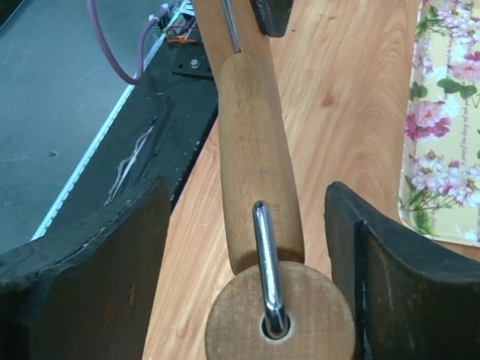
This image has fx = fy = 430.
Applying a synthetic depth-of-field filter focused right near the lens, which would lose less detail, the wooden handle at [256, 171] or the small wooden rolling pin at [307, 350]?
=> The small wooden rolling pin
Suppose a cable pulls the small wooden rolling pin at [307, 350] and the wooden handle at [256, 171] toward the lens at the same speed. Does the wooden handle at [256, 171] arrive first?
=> No
